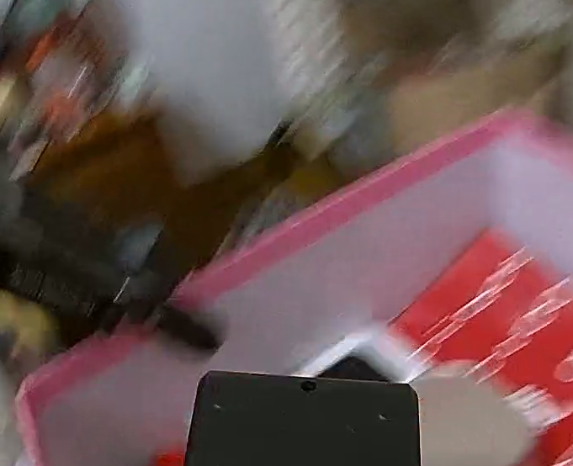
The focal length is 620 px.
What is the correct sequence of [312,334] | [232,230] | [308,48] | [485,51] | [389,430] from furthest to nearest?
[232,230] → [485,51] → [308,48] → [312,334] → [389,430]

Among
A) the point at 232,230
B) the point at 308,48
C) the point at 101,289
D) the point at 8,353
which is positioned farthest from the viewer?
the point at 232,230

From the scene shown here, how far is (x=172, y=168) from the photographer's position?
1252mm

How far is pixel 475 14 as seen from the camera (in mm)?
1215

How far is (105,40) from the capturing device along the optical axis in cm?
145.0

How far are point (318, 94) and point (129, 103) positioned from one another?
37.9 cm

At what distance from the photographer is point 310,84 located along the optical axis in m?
1.070

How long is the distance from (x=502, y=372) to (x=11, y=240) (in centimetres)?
25.1

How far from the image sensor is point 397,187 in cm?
32.1

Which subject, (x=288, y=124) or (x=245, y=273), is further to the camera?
(x=288, y=124)

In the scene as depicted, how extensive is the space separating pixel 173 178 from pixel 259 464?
3.848 ft

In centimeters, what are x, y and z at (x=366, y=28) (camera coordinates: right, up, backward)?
(19.1, 51.1, -148.2)

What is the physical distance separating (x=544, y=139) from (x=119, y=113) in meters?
0.980

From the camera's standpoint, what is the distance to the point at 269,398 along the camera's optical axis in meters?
0.138

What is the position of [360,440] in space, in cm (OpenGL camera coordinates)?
(1.6, -4.4, -12.7)

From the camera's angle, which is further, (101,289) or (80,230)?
(80,230)

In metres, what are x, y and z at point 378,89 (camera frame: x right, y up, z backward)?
(0.173, 0.280, -1.179)

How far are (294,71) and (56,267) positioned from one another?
912 millimetres

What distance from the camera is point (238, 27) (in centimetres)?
160.1

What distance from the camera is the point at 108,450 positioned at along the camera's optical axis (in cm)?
28.9

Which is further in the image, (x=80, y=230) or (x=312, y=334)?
(x=312, y=334)

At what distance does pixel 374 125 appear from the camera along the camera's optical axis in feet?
4.466

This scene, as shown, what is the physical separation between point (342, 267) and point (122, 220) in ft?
3.230
